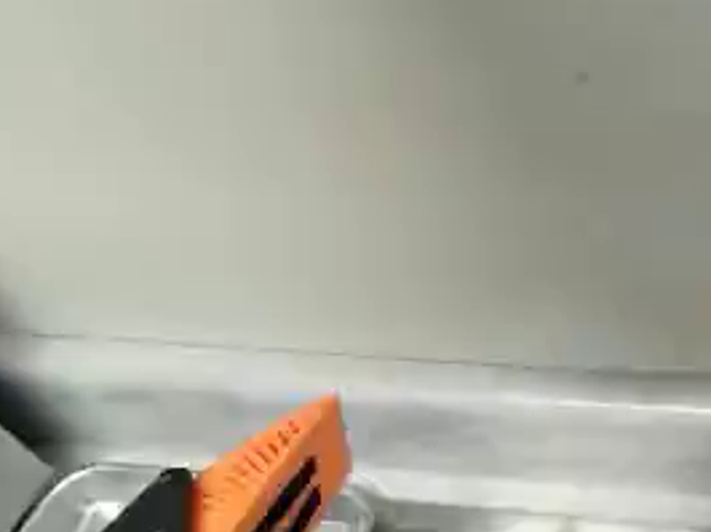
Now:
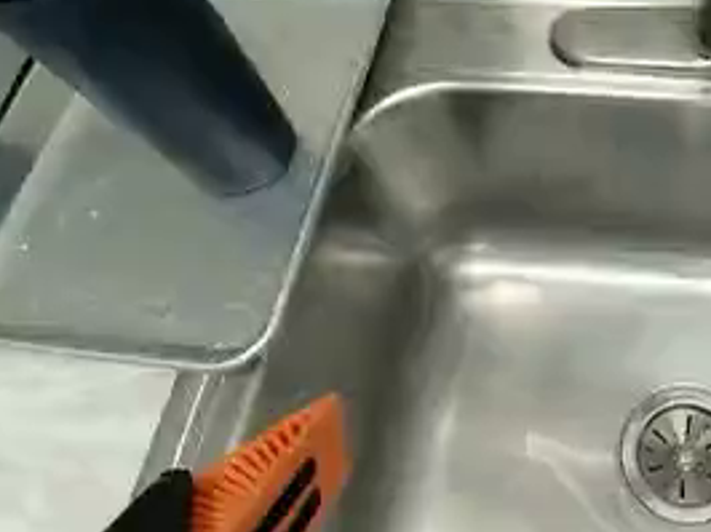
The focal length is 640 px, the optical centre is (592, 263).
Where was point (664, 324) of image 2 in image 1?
out of view
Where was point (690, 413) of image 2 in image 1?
out of view
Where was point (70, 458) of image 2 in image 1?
out of view
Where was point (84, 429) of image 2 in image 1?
out of view
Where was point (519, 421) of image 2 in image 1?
out of view
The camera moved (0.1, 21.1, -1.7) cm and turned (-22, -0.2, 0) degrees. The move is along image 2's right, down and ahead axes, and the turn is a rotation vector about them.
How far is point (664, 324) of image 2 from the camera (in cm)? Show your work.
Same point in image 1: out of view, so can't triangulate
Depth by eye ≈ 59.2 cm
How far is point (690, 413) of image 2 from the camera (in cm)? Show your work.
Same point in image 1: out of view, so can't triangulate
Depth by eye ≈ 56.6 cm
